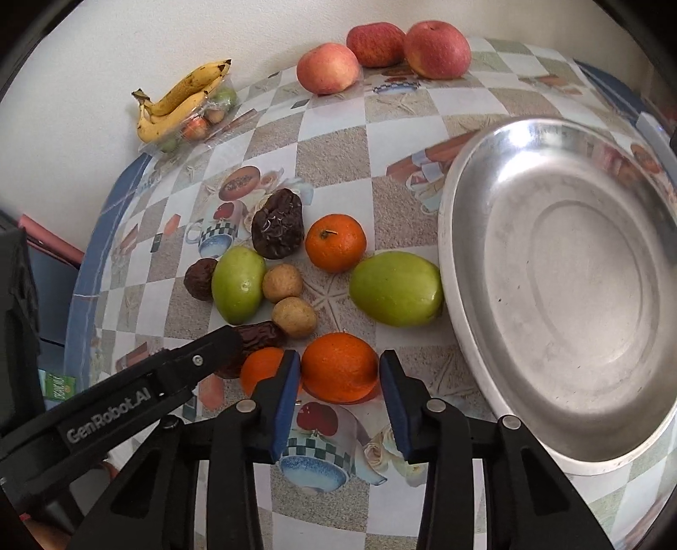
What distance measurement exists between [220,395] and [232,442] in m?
0.133

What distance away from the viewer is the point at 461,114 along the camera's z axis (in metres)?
0.171

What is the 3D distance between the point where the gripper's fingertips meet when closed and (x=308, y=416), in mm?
49

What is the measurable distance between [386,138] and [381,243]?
0.099 meters

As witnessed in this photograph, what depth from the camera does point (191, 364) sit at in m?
0.105

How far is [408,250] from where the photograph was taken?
161mm

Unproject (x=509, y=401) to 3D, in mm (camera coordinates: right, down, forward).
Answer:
(76, 49, 89)

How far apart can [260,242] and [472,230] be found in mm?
133

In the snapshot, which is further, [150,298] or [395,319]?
[150,298]

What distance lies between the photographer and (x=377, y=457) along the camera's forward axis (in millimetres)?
127

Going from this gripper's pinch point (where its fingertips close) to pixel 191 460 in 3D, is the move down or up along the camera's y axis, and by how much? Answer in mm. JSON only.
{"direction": "down", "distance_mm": 17}

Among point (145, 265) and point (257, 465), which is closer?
point (257, 465)

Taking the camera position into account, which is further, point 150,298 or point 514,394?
point 150,298

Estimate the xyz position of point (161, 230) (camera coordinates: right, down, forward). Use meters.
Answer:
(-0.224, -0.076, 0.270)

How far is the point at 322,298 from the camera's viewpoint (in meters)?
0.171

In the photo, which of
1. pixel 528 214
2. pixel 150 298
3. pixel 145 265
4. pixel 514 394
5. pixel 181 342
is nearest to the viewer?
pixel 514 394

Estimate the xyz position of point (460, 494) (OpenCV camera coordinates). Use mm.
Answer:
(29, 47, 41)

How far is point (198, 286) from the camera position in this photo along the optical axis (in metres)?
0.180

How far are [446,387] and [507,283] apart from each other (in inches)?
2.81

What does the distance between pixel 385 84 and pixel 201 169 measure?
0.250 meters

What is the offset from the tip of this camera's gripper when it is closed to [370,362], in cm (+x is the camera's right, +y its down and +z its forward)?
(1.5, -0.2, -0.8)

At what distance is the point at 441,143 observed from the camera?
6.72 inches

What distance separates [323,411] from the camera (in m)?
0.146

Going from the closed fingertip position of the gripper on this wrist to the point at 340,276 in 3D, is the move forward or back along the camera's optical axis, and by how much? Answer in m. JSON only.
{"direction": "forward", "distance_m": 0.042}

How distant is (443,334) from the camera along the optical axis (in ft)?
0.455

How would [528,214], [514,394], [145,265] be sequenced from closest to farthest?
[514,394] < [528,214] < [145,265]

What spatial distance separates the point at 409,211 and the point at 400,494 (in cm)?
18.3
